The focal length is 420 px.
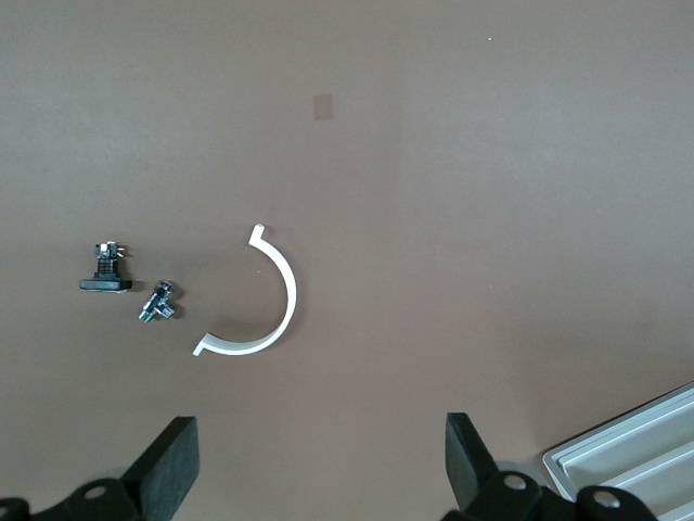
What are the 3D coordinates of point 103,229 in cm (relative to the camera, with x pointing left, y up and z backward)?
(32.5, 4.7, -54.9)

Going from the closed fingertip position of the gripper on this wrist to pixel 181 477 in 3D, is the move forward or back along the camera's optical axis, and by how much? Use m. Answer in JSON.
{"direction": "back", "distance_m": 0.028}

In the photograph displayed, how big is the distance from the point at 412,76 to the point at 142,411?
583 mm

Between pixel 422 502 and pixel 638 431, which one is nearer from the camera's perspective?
pixel 638 431

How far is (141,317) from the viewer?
55.5 centimetres

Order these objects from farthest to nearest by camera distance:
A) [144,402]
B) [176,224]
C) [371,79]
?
[144,402] > [176,224] > [371,79]

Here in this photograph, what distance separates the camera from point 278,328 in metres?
0.570

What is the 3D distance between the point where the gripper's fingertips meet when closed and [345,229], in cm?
39.6

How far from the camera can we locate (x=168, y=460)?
0.413 ft

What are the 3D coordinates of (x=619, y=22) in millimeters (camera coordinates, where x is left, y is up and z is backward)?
(-319, 288, -494)

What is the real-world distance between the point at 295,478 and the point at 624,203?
1.928 ft

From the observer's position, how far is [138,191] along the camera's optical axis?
1.770ft

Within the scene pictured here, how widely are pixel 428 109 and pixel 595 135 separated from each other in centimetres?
21.1

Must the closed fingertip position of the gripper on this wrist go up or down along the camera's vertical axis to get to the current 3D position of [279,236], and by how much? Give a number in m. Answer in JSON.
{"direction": "up", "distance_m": 0.100}

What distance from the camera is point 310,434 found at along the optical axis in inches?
23.63

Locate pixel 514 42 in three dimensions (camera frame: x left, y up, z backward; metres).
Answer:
(-0.197, 0.267, -0.500)

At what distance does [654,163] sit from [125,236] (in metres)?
0.685

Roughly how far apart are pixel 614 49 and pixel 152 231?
24.30 inches

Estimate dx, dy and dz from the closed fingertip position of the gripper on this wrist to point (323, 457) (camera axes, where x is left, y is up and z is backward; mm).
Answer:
(28, -216, -443)

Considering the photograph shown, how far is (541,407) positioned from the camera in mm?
587

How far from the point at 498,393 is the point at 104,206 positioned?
1.924 feet

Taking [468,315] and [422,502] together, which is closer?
[468,315]

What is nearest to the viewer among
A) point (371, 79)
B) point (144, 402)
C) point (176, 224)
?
point (371, 79)

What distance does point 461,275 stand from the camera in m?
0.554

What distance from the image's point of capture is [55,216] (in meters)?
0.547

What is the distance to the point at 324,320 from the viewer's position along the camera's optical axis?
0.568 meters

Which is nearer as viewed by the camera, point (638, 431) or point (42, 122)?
point (42, 122)
